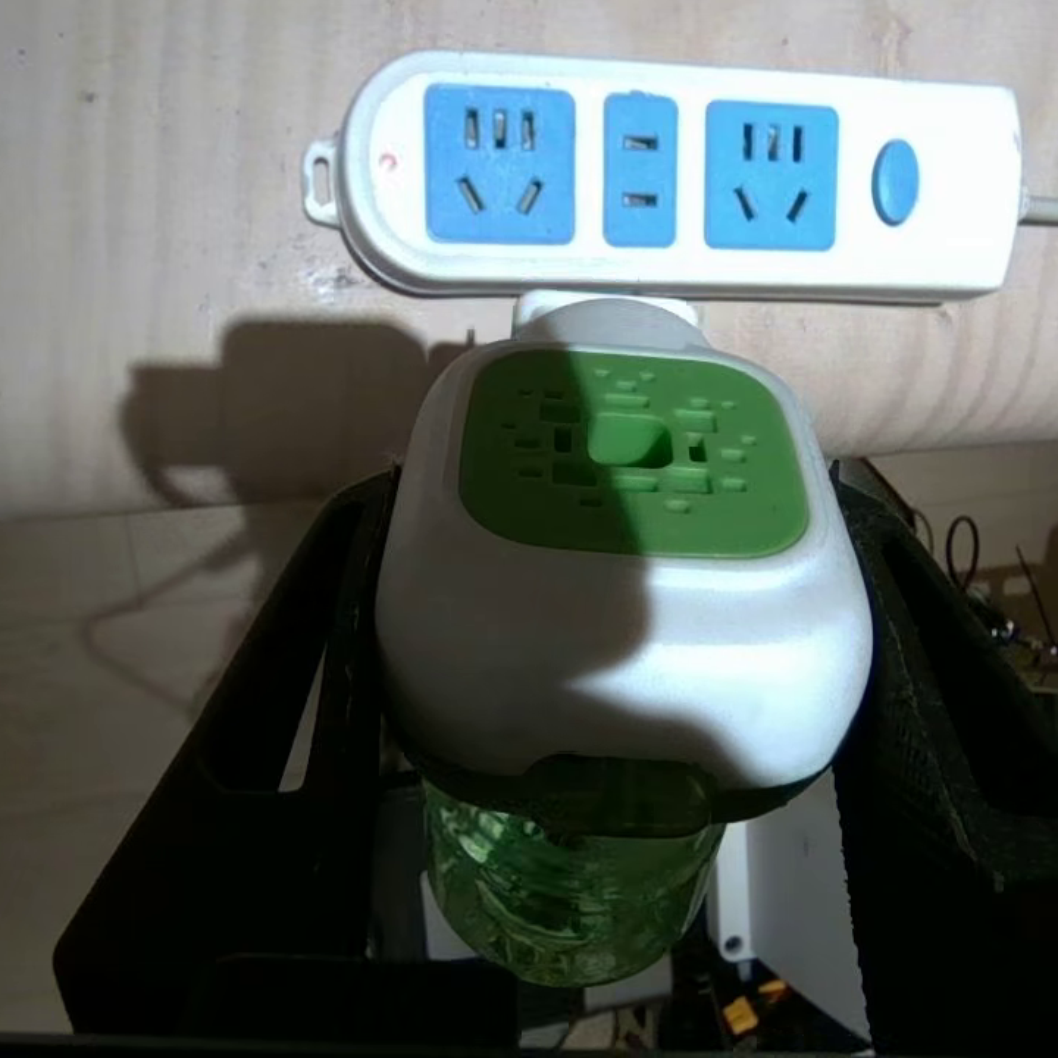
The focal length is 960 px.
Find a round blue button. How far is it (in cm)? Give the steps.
Pixel: (897, 166)
Edge pixels: (895, 140), (895, 224)
Size in the image = 224 − 140 = 84 px
True size ≈ 2.0 cm
Depth = focal length × true size / size in the image = 960 × 2.0 / 84 = 22.9 cm
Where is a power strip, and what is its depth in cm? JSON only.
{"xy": [531, 171], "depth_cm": 22.1}
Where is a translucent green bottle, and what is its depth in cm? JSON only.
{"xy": [570, 908], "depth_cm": 11.8}
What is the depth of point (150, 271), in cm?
23.7
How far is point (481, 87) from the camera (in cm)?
21.8
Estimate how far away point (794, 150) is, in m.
0.23
